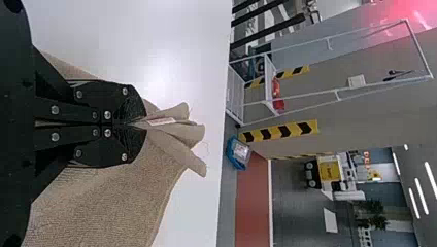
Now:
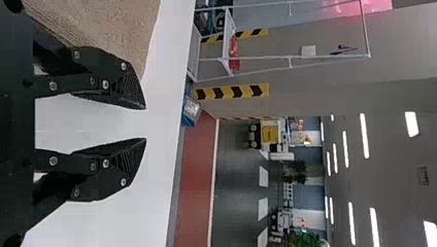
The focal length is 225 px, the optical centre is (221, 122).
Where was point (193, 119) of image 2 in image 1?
[243, 162]
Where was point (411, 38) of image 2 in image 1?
out of view
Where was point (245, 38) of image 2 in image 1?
[287, 78]
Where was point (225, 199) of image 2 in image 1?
[287, 246]
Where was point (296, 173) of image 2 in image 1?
[371, 215]
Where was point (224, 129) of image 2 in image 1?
[277, 169]
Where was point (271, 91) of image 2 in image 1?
[321, 126]
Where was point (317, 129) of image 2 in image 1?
[390, 160]
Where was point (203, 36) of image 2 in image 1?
[246, 82]
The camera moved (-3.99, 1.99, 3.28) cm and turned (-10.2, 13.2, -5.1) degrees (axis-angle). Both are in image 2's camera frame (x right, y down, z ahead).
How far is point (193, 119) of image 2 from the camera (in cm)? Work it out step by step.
Same point in image 1: (243, 162)
Lens distortion: small
Without the rotation = (243, 162) rotated by (10.2, -13.2, 5.1) degrees = (189, 121)
Parallax in x = 189 - 193 = -4 px, too small to triangulate
Depth by eye ~ 213.3 cm
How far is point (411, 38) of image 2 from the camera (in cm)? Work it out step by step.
Same point in image 1: out of view, so can't triangulate
Depth by eye ~ 177.9 cm
